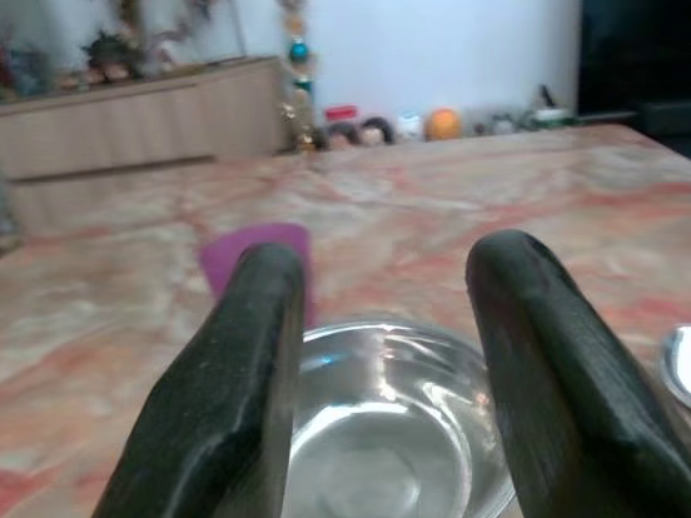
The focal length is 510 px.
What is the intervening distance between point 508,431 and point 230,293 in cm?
5.2

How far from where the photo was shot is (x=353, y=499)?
0.783 feet

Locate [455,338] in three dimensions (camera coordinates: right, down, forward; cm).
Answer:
(5.9, 4.3, 27.2)

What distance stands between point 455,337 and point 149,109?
99.7cm

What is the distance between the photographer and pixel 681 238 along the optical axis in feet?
1.450

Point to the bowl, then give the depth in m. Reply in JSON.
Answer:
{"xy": [388, 456], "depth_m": 0.257}

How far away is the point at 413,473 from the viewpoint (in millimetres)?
245

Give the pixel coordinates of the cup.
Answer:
[225, 257]

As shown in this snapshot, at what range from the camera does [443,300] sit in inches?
15.69

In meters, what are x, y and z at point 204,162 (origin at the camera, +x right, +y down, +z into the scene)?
(-0.307, -0.212, 1.114)

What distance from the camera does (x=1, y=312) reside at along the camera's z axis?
50.6 cm

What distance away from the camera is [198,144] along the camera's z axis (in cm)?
109.7

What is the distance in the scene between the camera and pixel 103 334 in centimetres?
43.2

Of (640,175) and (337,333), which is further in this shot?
(640,175)

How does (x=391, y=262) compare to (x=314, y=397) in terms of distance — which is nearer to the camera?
(x=314, y=397)

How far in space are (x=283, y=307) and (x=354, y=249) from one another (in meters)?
0.439

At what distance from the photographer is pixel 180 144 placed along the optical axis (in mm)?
1102

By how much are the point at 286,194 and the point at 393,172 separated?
0.165 m

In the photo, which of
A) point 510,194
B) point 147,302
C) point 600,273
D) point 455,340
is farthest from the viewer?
point 510,194
